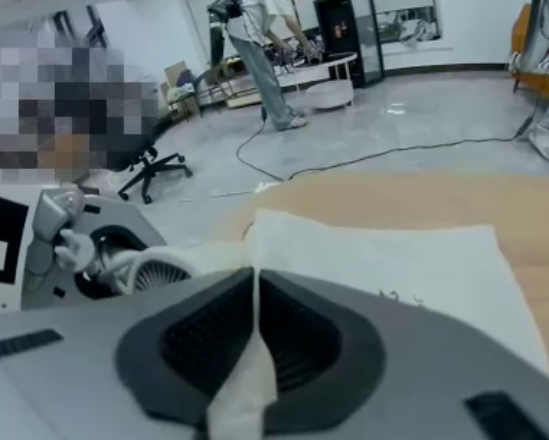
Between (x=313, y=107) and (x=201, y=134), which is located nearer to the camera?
(x=313, y=107)

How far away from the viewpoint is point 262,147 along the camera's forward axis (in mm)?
1543

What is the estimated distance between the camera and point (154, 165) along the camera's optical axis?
60.81 inches

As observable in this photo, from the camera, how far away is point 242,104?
267.3cm

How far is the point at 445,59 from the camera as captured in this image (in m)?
1.649

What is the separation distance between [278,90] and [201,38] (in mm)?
2399

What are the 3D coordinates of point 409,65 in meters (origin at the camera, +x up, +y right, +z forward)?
(1.651, 1.594, 1.852)

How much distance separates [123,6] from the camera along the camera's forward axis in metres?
2.132

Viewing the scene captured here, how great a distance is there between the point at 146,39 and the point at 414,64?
13.733 ft

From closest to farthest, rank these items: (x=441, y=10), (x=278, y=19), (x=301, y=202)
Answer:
1. (x=301, y=202)
2. (x=441, y=10)
3. (x=278, y=19)

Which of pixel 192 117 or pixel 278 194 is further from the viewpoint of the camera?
pixel 192 117

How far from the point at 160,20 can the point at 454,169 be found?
4180 mm

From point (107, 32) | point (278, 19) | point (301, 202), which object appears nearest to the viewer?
point (301, 202)

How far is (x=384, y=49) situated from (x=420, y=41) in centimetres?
42.6

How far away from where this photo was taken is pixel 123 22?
2376mm

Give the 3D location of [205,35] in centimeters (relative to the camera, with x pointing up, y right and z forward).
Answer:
(275.6, -105.9, 245.0)

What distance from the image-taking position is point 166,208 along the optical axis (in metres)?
1.304

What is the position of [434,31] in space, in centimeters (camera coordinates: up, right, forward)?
(189.9, 180.5, 149.0)

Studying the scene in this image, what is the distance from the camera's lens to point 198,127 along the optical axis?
2.507 m

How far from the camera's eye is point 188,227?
1.112 metres

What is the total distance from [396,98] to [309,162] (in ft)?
3.767

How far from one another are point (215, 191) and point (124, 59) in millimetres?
4218

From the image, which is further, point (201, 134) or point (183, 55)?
point (183, 55)
